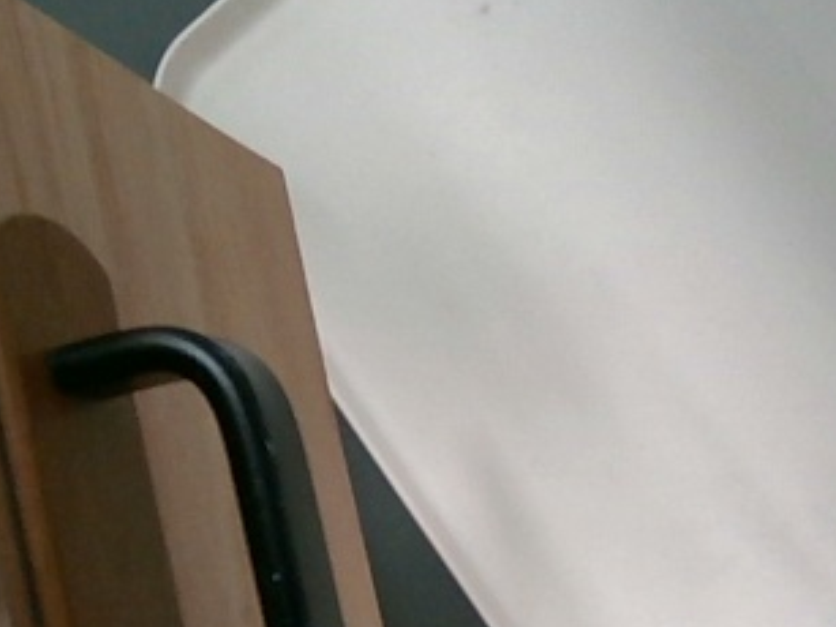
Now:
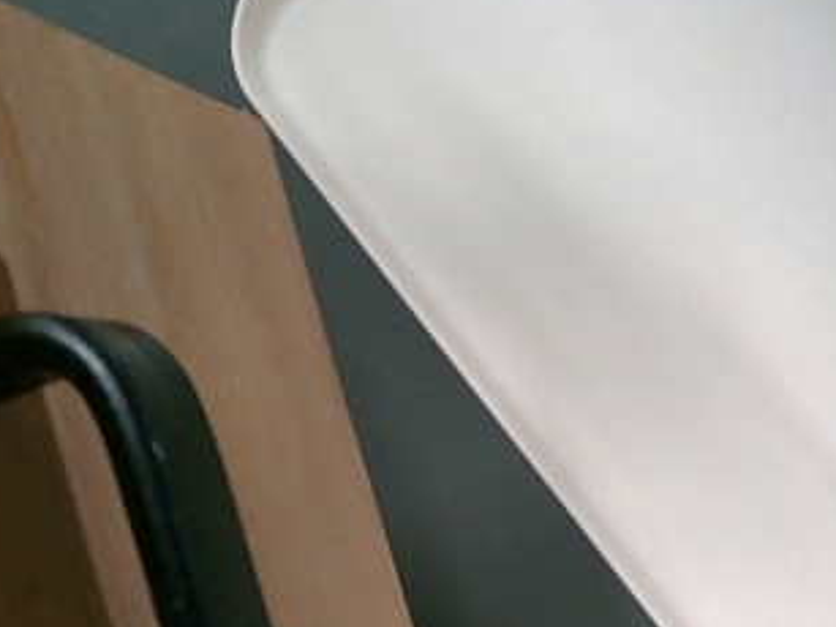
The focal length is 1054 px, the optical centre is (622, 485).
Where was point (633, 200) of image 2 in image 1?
[520, 275]
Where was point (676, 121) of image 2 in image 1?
[564, 209]
